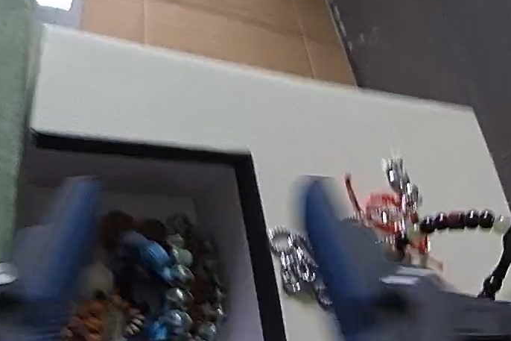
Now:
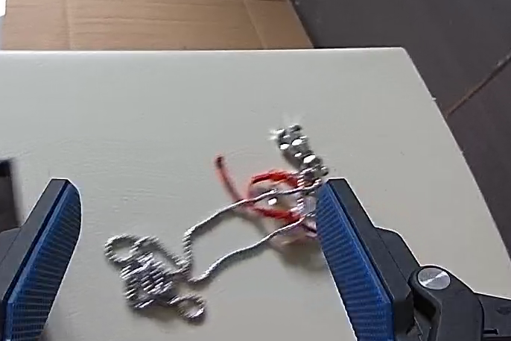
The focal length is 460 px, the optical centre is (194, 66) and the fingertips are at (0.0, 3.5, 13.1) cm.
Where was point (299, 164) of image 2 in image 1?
[401, 190]
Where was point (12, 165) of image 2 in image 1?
[252, 157]
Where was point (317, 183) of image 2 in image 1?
[414, 208]
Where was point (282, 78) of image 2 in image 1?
[373, 115]
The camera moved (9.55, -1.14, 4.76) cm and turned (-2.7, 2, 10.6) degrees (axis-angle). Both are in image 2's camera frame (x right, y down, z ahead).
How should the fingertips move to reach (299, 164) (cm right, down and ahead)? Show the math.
In image 1: (401, 190)
Lens distortion: too large to triangulate
Depth by eye: about 28.8 cm
Right of the camera: about 6.8 cm
Down from the camera: about 6.3 cm
Offset = (right, down, depth) - fingertips = (6.8, 6.3, 28.8) - (0.0, 3.5, 13.1) = (6.8, 2.8, 15.7) cm
Would closing now pinch that exact spot? no
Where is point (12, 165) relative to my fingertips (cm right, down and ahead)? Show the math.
In image 1: (252, 157)
Lens distortion: large, but it has little effect on this depth
With the camera's turn undone = (252, 157) rotated by (2.7, -2, -10.6) degrees = (249, 124)
Disparity in x = 249 - 12 = 237 px
Pixels from centre = 249 - 194 = 55 px
Depth = (focal length * move right - pixels from centre * move ahead) / disparity = (460 * 9.55 - 55 * 4.76) / 237 = (4393 - 261.8) / 237 = 4131.2 / 237 = 17.4 cm
Right of the camera: about -7.4 cm
Down from the camera: about 4.0 cm
Offset = (right, down, depth) - fingertips = (-7.4, 4.0, 17.4) - (0.0, 3.5, 13.1) = (-7.4, 0.5, 4.3) cm
Would closing now pinch that exact spot? no
